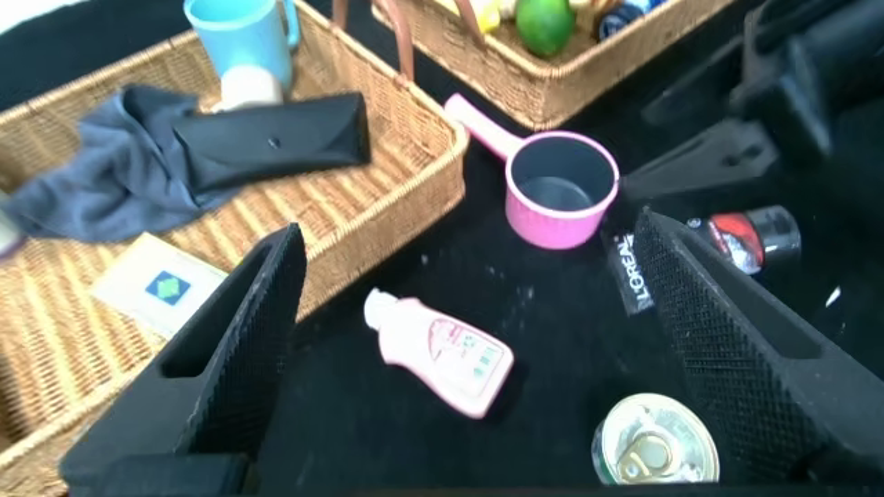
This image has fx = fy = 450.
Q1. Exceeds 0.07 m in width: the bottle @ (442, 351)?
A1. no

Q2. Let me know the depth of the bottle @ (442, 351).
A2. 30.4 cm

